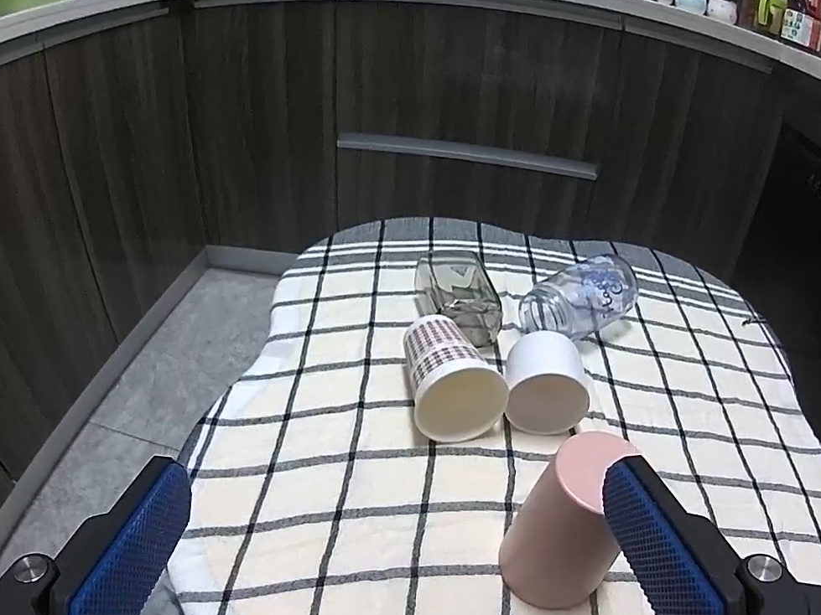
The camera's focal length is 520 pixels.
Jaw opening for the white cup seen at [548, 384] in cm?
6.4
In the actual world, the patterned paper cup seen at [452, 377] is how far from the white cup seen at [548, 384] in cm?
7.6
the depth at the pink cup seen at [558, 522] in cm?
24.6
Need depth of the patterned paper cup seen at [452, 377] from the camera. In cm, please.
36.4
